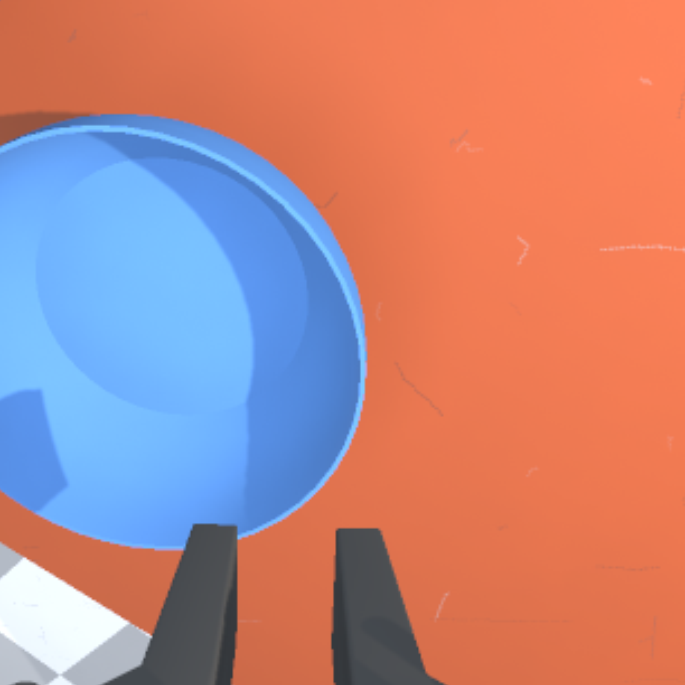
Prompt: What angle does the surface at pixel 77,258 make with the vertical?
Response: 90 deg

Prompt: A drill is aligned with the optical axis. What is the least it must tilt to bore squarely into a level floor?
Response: 27 deg

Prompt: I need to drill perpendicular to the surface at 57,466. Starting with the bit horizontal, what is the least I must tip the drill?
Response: 13 deg

